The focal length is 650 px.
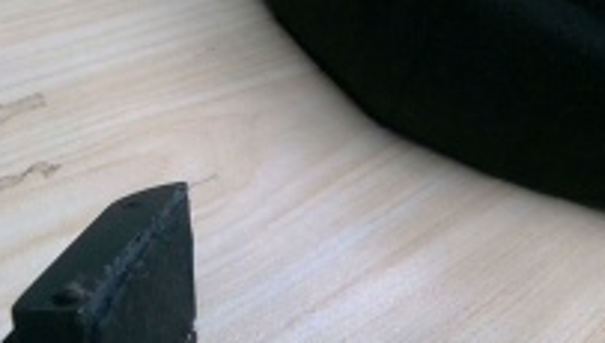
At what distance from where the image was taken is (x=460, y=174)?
196 millimetres

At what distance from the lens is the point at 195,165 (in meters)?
0.188

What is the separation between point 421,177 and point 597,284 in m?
0.059

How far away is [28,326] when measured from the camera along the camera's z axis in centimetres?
6.6

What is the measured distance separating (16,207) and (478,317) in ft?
0.406

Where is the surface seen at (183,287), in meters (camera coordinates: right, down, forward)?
(-0.017, 0.017, 0.095)

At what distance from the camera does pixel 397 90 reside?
19.1cm

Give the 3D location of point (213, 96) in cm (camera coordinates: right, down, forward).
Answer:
(-2.8, -2.3, 20.7)

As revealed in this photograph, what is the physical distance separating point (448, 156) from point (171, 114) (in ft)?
0.283

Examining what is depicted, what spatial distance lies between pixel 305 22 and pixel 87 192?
3.39 inches

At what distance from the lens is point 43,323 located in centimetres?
6.6

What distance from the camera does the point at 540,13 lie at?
16.5 centimetres

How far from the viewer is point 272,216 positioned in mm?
180

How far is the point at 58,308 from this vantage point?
6.5 cm

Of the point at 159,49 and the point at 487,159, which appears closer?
the point at 487,159

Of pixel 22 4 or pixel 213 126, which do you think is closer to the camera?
pixel 213 126

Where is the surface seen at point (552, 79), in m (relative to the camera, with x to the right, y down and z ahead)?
(0.067, -0.025, 0.169)

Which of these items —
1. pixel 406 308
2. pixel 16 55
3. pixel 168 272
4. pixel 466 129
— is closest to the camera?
pixel 168 272

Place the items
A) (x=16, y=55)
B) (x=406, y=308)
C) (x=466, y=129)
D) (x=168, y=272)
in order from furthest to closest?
(x=16, y=55) > (x=466, y=129) > (x=406, y=308) > (x=168, y=272)

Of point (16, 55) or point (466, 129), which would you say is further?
point (16, 55)

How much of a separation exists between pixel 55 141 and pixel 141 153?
0.024 metres

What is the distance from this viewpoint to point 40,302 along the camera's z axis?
0.067 metres

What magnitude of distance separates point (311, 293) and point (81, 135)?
8.2 centimetres
